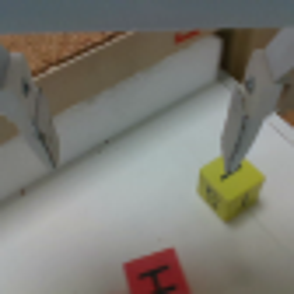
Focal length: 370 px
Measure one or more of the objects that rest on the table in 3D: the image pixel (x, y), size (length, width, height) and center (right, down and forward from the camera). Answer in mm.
yellow cube: [243, 187]; [37, 33, 37]; [63, 31, 282] mm

